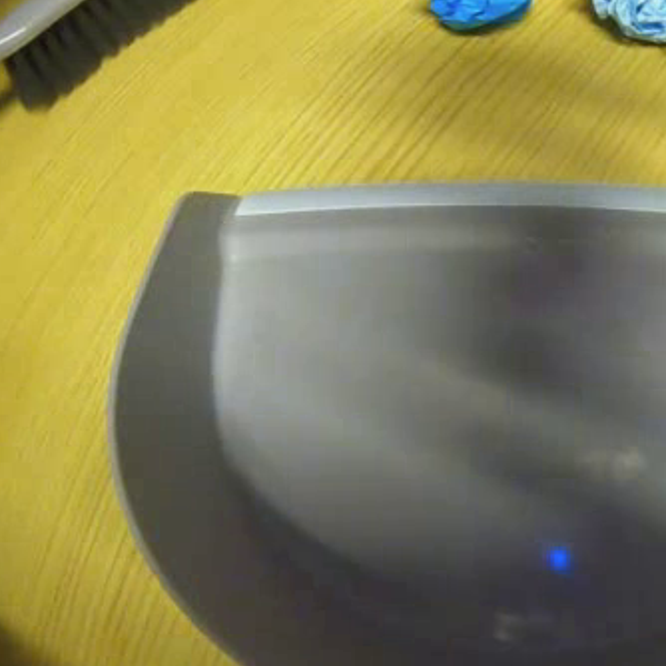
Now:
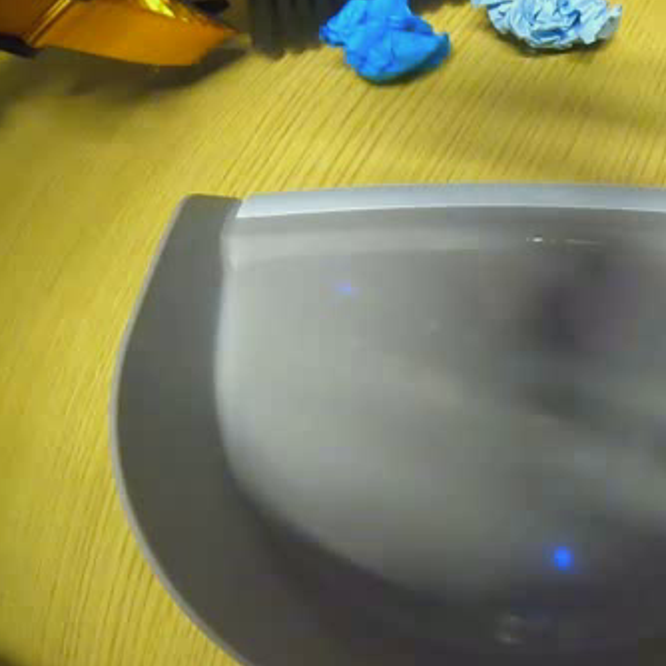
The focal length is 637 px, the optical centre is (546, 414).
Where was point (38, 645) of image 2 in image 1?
[28, 594]
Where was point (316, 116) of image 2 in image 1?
[399, 73]
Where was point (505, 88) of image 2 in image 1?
[592, 79]
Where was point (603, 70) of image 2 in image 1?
out of view
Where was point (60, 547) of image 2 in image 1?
[67, 491]
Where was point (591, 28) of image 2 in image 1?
out of view
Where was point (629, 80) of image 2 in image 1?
out of view
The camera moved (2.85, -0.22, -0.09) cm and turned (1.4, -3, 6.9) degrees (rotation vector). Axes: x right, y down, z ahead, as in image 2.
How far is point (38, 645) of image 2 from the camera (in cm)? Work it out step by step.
Match in image 1: (28, 594)
Lens distortion: too large to triangulate
Depth ~ 16.8 cm
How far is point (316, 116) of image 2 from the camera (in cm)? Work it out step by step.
Match in image 1: (399, 73)
Lens distortion: too large to triangulate
Depth ~ 21.1 cm
